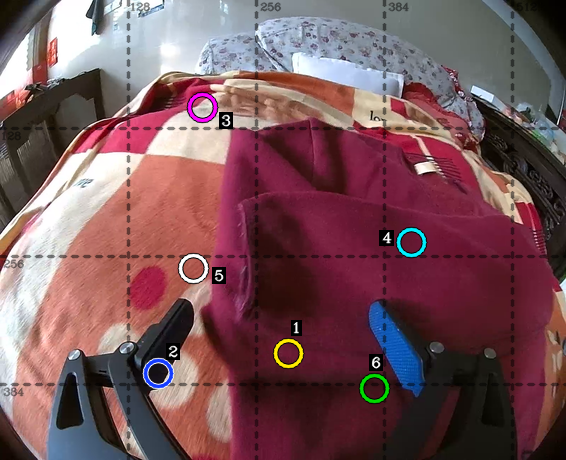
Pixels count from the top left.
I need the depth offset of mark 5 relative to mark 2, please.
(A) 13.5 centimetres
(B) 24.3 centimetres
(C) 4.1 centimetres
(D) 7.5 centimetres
D
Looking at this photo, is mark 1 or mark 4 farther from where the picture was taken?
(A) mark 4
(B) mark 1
A
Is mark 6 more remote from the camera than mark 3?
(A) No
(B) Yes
A
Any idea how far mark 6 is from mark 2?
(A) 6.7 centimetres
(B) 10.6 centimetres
B
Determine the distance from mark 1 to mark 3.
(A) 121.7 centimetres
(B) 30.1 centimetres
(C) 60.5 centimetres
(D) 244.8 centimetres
B
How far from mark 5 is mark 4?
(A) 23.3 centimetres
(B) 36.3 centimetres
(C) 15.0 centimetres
C
